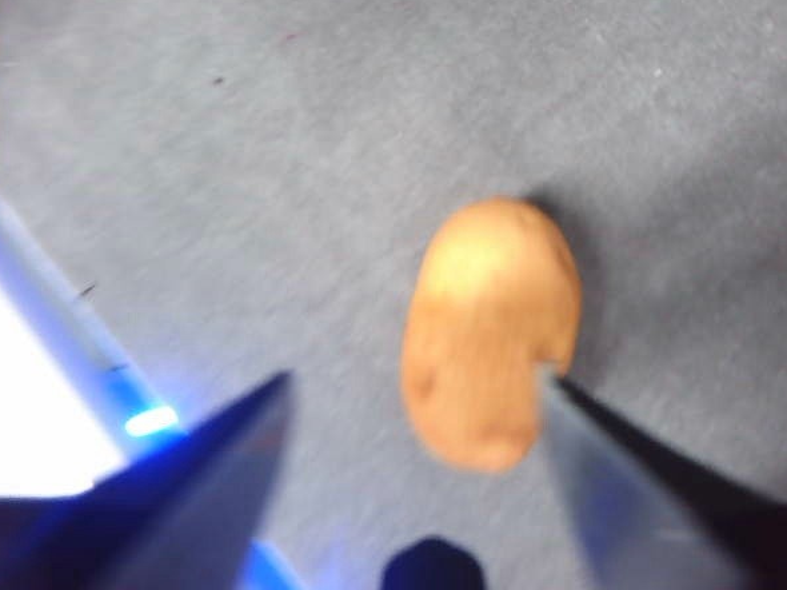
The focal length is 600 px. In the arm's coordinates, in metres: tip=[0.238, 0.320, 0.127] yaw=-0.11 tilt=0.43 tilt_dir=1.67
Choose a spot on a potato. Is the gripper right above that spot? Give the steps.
Potato: at (492, 330)
Going straight down, the gripper lands at: (441, 356)
Offset right in the picture ≈ 0.016 m
Offset up in the picture ≈ 0.009 m
Picture right, in the arm's axes = (cos(yaw), sin(yaw)) = (cos(-0.11), sin(-0.11)) = (0.994, -0.110)
Picture up, in the arm's axes = (-sin(yaw), cos(yaw)) = (0.110, 0.994)
Move = offset right × picture right + offset up × picture up = 0.016 × (0.994, -0.110) + 0.009 × (0.110, 0.994) = (0.017, 0.007) m
Target = tip + move = (0.238, 0.320) + (0.017, 0.007) = (0.255, 0.327) m
Distance to move = √(0.017² + 0.007²) = 0.018 m
Lined up (within 0.02 m)? 0.018 < 0.02, so yes
